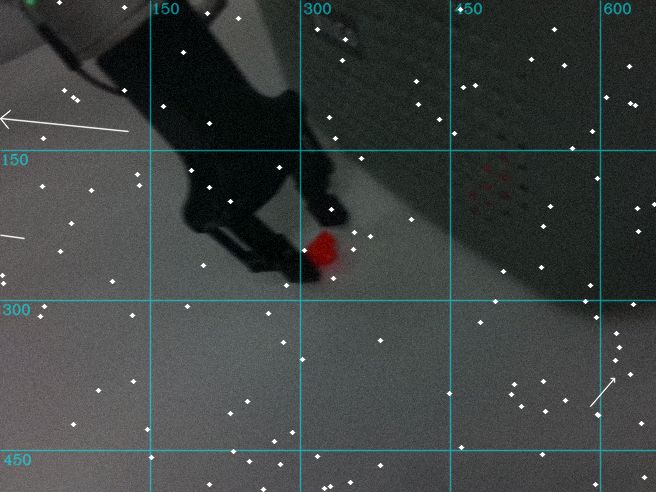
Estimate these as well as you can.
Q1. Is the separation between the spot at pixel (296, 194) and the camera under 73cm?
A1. Yes

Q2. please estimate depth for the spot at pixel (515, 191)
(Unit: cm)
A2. 25.7cm

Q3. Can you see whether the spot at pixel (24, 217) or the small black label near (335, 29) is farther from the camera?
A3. The spot at pixel (24, 217)

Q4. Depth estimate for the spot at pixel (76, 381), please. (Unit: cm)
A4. 33.7cm

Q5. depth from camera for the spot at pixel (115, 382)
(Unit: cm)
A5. 32.9cm

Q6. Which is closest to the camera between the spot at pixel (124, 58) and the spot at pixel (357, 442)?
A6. The spot at pixel (124, 58)

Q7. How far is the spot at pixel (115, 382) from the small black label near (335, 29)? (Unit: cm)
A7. 21.6cm

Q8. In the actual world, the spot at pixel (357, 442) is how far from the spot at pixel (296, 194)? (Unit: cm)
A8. 17.8cm

